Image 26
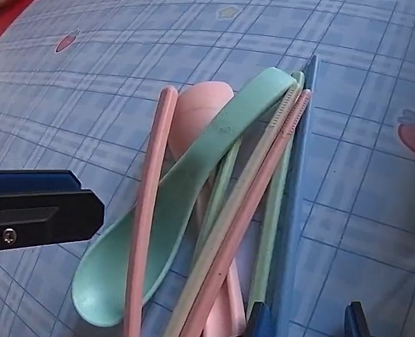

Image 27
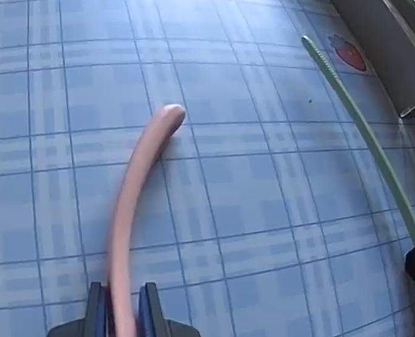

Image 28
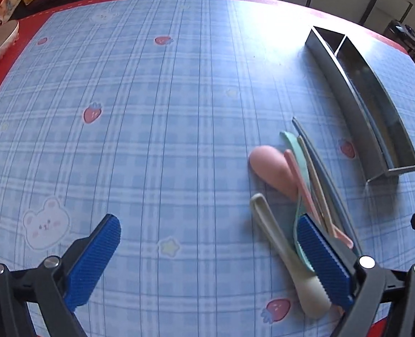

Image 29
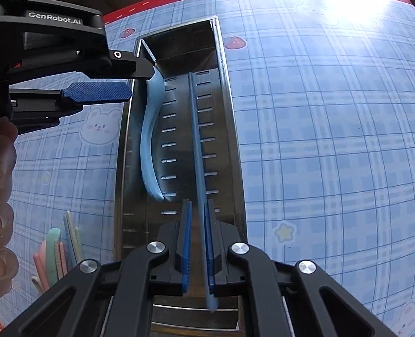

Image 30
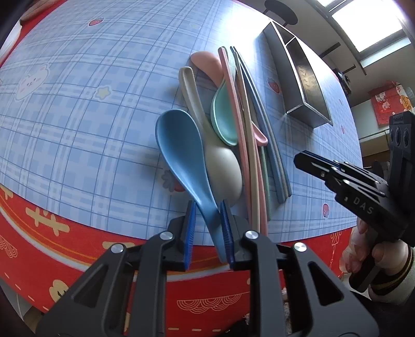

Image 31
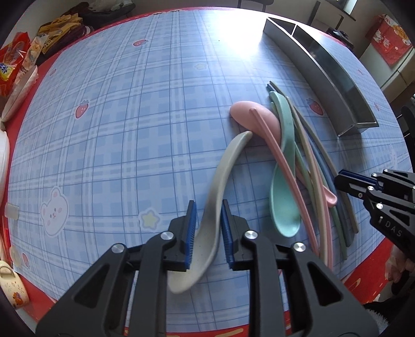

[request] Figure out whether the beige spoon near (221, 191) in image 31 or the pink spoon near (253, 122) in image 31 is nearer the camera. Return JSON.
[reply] {"estimate": "beige spoon"}
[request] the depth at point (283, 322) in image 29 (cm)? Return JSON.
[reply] {"estimate_cm": 4.6}
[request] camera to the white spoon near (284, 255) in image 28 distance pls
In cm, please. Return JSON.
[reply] {"estimate_cm": 18.7}
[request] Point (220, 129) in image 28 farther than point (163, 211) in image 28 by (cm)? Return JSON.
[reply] {"estimate_cm": 4.0}
